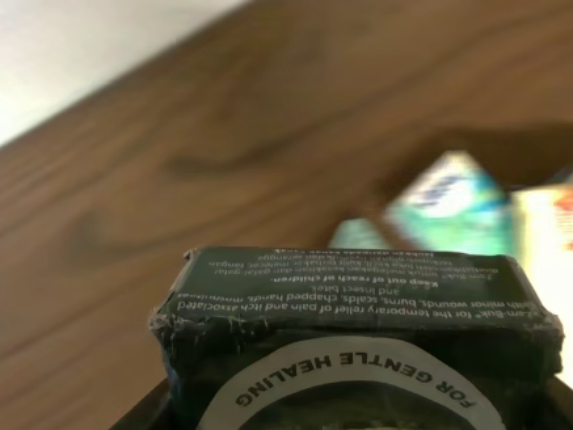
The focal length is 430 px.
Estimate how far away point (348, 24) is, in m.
0.287
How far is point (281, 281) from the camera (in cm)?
7.3
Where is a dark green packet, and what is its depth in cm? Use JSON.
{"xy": [359, 359], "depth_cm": 6.1}
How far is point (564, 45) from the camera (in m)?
0.297
